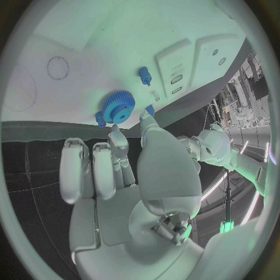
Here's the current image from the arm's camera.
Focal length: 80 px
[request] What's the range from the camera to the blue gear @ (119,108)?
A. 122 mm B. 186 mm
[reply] A.
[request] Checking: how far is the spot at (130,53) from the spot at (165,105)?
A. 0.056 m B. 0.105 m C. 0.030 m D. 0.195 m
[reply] D.
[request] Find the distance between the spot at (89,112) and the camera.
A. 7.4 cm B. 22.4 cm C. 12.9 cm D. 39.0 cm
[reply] C.
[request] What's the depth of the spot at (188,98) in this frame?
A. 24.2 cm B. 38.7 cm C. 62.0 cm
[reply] A.
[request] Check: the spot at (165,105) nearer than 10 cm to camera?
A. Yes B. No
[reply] B.
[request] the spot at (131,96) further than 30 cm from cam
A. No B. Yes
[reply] A.
